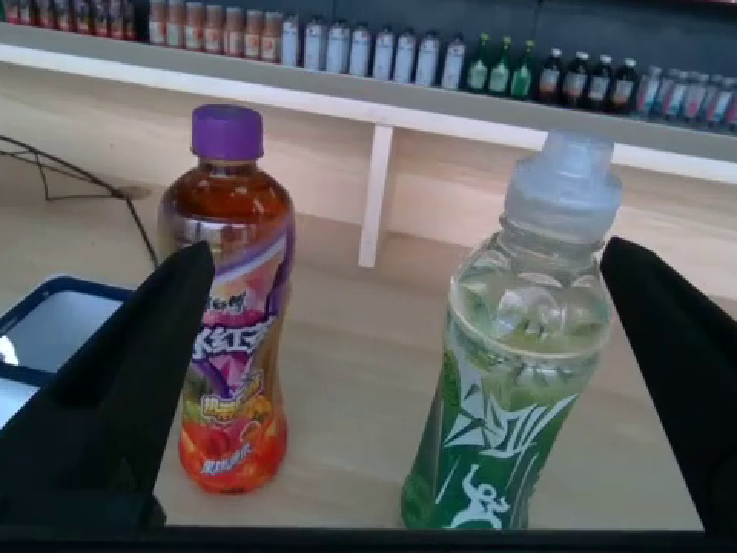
[request] I need to know: is the spot at x=294, y=311 over 1.1 m from the camera? (yes/no)
[reply] no
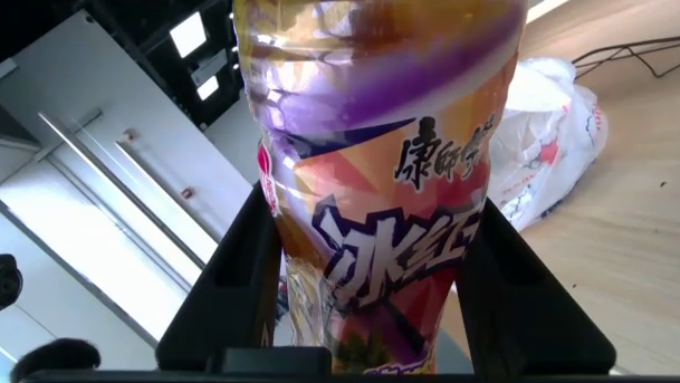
[request] I need to know: is the spot at x=575, y=214 over 0.74 m from the camera? (yes/no)
[reply] no
